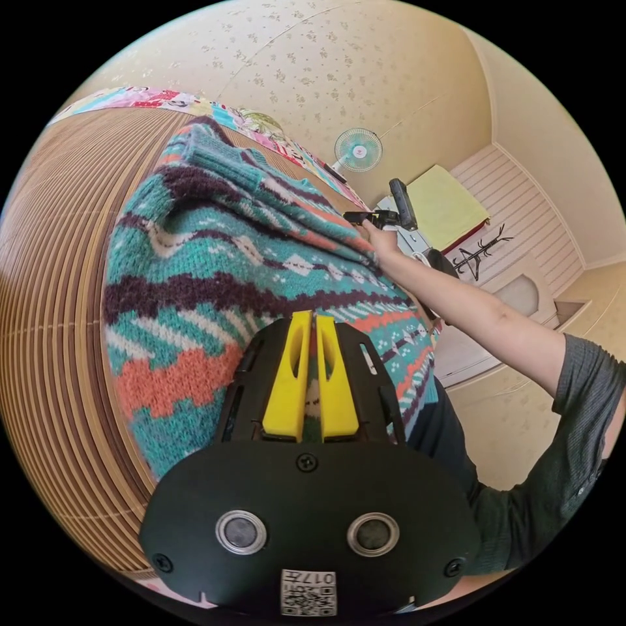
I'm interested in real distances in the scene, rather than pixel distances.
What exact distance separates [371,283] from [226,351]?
351 mm

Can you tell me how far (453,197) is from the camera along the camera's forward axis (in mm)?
1773

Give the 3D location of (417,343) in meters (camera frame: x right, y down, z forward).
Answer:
(0.229, 0.053, 0.379)

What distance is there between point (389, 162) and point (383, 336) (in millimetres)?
2581

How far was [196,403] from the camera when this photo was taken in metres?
0.079

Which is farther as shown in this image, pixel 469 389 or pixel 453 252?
pixel 453 252

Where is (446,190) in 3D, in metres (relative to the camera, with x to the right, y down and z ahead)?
(1.823, -1.812, 1.809)

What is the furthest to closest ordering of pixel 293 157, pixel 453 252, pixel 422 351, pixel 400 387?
1. pixel 453 252
2. pixel 293 157
3. pixel 422 351
4. pixel 400 387

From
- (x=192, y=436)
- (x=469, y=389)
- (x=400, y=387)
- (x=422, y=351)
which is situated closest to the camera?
(x=192, y=436)

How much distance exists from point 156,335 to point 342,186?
164.0cm

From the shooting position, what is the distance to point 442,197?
6.125 feet

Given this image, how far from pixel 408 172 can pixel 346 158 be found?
1.367 m

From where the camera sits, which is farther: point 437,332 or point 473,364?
point 473,364

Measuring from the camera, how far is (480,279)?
1962 mm

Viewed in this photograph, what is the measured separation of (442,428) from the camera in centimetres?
39.3

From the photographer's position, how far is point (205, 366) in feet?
0.294

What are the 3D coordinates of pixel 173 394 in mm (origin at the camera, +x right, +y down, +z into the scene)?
(-73, 38, 72)

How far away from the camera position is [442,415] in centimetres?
41.4

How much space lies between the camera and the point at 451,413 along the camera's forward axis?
42.3 cm

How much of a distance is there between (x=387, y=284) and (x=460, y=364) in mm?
2885

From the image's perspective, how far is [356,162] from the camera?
50.67 inches

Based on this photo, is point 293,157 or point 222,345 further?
point 293,157

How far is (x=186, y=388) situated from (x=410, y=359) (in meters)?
0.332
